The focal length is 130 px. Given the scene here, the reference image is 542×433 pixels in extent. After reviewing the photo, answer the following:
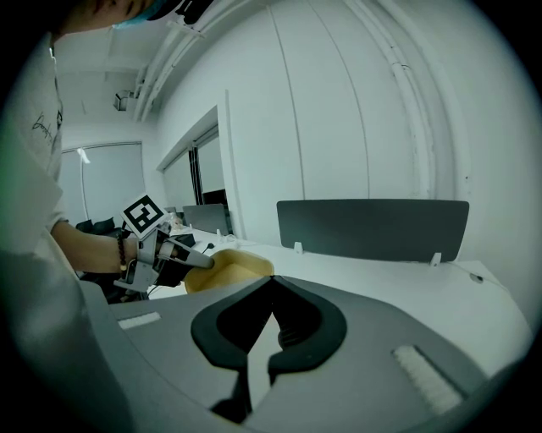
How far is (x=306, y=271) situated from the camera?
45.9 cm

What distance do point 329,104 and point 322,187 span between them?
400mm

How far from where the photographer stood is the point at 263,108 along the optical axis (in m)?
0.616

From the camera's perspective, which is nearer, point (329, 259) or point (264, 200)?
point (329, 259)

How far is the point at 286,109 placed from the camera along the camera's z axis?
0.557 m

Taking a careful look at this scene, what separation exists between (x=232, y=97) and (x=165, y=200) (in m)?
2.415

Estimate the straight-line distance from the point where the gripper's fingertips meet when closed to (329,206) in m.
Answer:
0.430

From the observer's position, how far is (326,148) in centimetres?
52.2

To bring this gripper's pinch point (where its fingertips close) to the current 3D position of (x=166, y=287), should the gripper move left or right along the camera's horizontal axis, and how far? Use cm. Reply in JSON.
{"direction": "left", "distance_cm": 43.6}

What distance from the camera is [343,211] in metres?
0.440

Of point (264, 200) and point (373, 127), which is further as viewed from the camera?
point (264, 200)

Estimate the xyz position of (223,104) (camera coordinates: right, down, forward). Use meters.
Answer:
(-0.348, -0.794, 0.725)

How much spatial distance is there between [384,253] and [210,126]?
1.602 metres

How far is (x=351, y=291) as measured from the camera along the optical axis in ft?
1.054

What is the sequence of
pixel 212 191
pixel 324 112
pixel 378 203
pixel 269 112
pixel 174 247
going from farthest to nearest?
pixel 212 191
pixel 269 112
pixel 324 112
pixel 378 203
pixel 174 247

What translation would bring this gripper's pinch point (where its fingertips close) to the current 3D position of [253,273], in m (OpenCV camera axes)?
(-0.029, 0.062, 0.126)

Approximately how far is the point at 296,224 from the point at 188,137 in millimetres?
1509

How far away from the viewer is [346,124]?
1.467 feet

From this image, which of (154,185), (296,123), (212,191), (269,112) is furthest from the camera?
(154,185)

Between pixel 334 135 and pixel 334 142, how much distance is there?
32mm

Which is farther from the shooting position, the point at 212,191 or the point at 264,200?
the point at 212,191

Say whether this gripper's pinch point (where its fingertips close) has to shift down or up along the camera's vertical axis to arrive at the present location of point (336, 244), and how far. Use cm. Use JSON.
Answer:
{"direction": "down", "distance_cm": 7.5}

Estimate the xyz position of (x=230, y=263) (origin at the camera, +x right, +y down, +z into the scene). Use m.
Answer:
(-0.091, 0.109, 0.265)

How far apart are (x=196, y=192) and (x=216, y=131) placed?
76.7cm

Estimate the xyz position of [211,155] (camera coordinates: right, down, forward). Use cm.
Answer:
(-63.9, -62.1, 120.4)

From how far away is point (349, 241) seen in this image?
0.456 metres

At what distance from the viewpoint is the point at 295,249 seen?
59.0 centimetres
